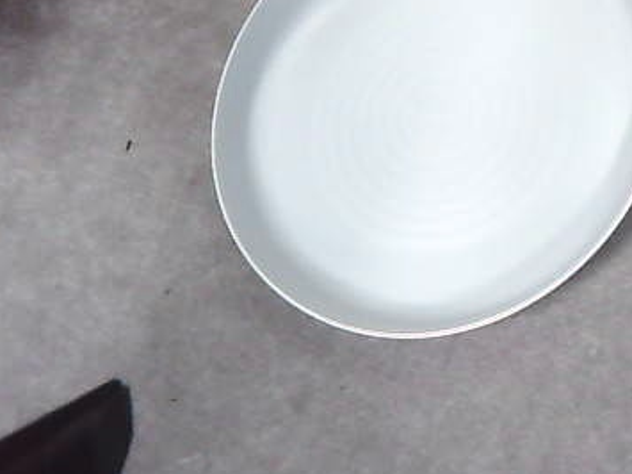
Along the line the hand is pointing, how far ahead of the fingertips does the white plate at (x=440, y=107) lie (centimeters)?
21.4 cm

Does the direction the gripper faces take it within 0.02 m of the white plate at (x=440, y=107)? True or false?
true

